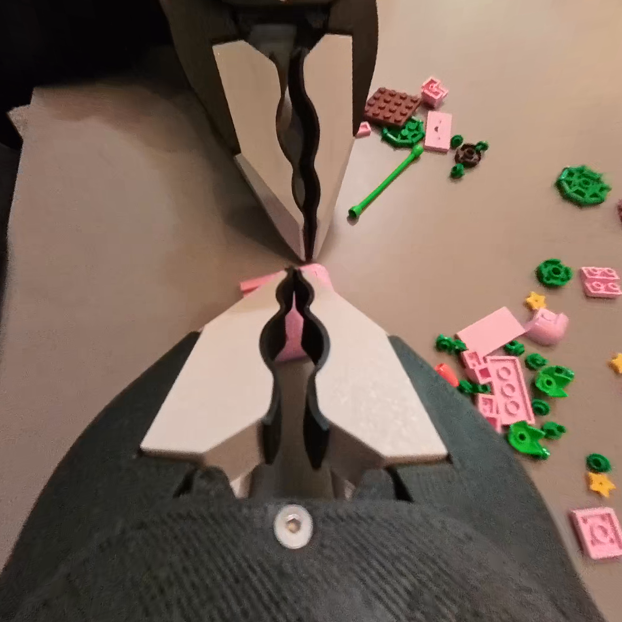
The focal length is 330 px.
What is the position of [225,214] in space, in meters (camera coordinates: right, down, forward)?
(-0.053, -0.059, 0.194)

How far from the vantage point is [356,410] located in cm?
7.4

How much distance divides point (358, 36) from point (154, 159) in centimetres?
14.1

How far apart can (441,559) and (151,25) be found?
0.312 metres

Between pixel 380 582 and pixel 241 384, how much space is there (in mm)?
46

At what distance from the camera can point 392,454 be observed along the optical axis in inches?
2.58

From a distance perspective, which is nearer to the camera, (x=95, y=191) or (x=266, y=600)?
(x=266, y=600)

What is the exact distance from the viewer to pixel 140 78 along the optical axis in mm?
231

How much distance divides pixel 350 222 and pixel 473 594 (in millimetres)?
176

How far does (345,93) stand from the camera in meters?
0.151

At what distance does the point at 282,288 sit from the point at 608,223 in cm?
21.0

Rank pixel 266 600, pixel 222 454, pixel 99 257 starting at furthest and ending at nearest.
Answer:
pixel 99 257 > pixel 222 454 > pixel 266 600

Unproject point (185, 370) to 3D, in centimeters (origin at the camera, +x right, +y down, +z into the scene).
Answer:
(-3.2, 1.5, 8.2)

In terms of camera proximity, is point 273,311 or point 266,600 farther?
point 273,311

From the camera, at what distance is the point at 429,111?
0.224 meters

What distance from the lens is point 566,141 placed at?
22.4cm

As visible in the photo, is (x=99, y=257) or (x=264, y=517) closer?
(x=264, y=517)

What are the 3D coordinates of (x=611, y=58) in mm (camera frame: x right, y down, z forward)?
(227, -193, 254)

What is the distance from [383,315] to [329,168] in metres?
0.081

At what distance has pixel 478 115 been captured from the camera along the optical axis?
0.754 ft

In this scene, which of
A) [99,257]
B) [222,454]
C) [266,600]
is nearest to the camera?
[266,600]

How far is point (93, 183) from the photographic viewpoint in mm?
197

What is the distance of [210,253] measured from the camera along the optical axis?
185mm
